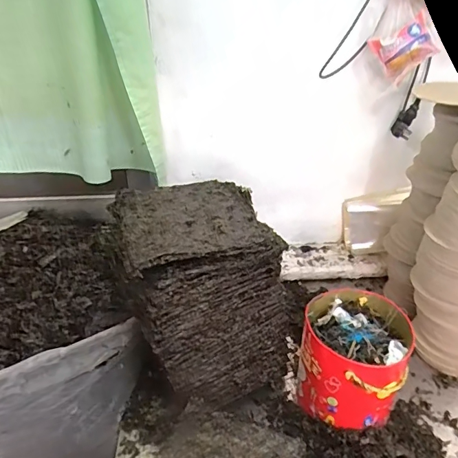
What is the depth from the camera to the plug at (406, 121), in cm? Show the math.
Edge pixels: (418, 98), (397, 138)
Actual span parallel to the image plane ≈ 9.8 cm
Span in the image = √((418 − 397)² + (138 − 98)²) = 45 px
Focal length ≈ 420 px
Depth = focal length × actual span / span in the image = 420 × 9.8 / 45 = 91.5 cm
